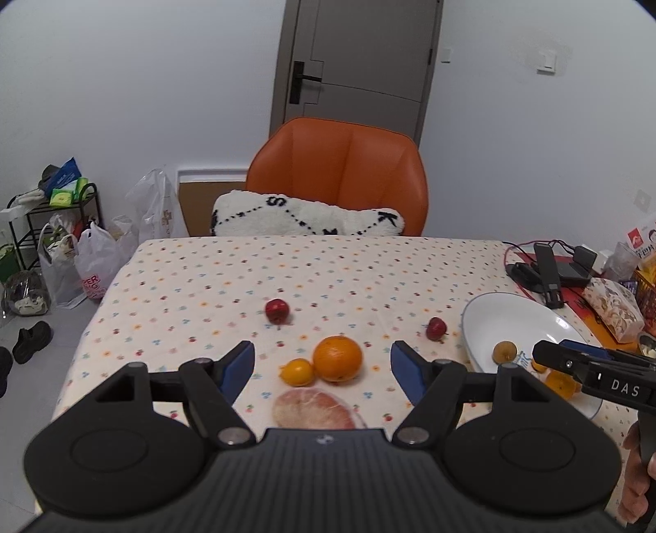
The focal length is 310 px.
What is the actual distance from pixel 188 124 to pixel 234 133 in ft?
0.848

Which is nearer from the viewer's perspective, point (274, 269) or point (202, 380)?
point (202, 380)

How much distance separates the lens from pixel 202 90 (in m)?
1.262

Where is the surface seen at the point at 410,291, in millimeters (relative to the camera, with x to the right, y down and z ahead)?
(116, 24, 401)

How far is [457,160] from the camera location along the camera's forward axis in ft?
4.516

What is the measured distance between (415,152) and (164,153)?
51.88 inches

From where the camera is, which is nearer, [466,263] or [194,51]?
[466,263]

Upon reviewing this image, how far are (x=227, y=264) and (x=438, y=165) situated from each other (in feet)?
4.891

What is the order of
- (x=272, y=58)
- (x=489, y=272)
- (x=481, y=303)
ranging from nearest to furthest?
(x=481, y=303) → (x=489, y=272) → (x=272, y=58)

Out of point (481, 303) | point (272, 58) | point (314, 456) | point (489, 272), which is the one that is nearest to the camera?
point (314, 456)

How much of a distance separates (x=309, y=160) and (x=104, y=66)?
1372 mm

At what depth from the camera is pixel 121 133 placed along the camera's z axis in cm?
124.0

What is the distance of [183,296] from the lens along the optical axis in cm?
33.0

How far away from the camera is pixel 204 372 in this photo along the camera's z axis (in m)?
0.091

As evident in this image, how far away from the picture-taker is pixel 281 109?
1417mm

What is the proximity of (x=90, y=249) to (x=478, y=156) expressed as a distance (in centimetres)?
181.8

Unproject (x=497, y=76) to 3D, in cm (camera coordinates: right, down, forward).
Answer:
(77.8, -88.8, 99.2)

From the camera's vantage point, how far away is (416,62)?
4.578 ft

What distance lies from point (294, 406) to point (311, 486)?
188mm

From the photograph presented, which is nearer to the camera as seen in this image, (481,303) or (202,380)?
(202,380)

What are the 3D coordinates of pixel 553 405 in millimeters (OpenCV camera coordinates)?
(60, 34, 58)

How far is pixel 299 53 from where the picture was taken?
1256mm

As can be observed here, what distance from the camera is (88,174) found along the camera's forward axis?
1282 mm
